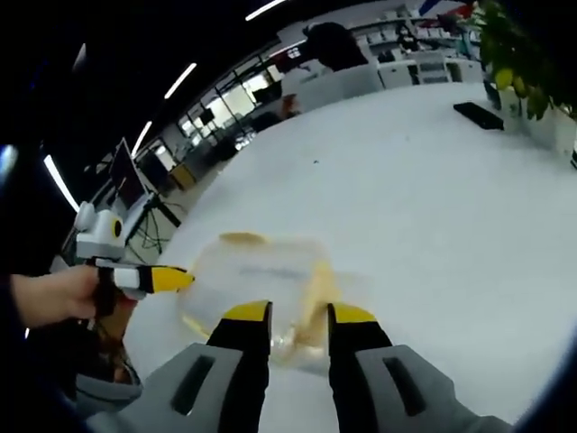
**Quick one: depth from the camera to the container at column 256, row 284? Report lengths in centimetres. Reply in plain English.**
From the viewpoint of this photo, the container at column 256, row 284 is 24.7 centimetres away.

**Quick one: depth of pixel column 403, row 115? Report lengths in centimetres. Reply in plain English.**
From the viewpoint of this photo, pixel column 403, row 115 is 40.3 centimetres away.

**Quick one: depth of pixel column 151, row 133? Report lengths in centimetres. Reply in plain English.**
From the viewpoint of this photo, pixel column 151, row 133 is 418.9 centimetres away.

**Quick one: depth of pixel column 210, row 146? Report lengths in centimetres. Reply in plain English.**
From the viewpoint of this photo, pixel column 210, row 146 is 460.1 centimetres away.

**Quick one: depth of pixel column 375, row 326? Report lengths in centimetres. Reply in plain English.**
From the viewpoint of this photo, pixel column 375, row 326 is 7.6 centimetres away.

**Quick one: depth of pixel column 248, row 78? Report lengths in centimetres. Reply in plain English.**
From the viewpoint of this photo, pixel column 248, row 78 is 391.6 centimetres away.

